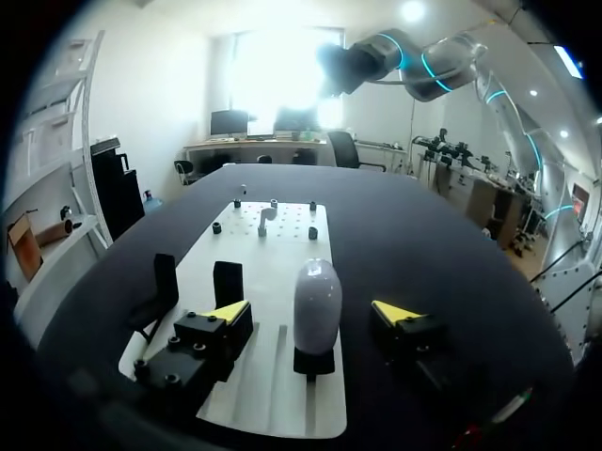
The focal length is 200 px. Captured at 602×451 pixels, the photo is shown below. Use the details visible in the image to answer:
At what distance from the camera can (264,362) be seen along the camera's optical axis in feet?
0.328

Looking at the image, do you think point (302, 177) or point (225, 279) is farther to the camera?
point (302, 177)

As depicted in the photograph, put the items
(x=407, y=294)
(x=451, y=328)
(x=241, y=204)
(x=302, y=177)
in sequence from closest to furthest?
(x=451, y=328)
(x=407, y=294)
(x=241, y=204)
(x=302, y=177)

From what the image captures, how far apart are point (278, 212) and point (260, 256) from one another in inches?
4.18

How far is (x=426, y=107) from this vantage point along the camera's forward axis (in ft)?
7.307

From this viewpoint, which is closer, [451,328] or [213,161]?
[451,328]

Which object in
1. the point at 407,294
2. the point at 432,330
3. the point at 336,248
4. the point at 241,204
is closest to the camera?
the point at 432,330

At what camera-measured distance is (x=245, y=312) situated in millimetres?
98

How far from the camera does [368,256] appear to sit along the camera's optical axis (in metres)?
0.212

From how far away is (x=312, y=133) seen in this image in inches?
85.43

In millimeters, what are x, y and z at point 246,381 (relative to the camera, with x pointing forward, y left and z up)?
(86, 37, -88)

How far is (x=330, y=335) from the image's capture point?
88 mm

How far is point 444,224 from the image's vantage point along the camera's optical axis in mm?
305

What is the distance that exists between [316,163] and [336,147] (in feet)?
1.858

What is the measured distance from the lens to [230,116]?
2215 millimetres

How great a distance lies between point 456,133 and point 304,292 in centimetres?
329.0

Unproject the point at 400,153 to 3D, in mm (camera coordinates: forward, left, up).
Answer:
(2117, -1101, 934)

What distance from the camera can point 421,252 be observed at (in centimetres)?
22.3

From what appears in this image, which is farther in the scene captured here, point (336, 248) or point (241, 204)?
point (241, 204)

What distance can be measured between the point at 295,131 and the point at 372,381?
248.8 cm

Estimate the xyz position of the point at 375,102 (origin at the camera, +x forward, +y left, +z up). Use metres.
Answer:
(2.309, -0.943, 1.828)

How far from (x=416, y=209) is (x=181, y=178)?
210.0 centimetres

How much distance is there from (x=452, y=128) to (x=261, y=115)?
282.1 cm
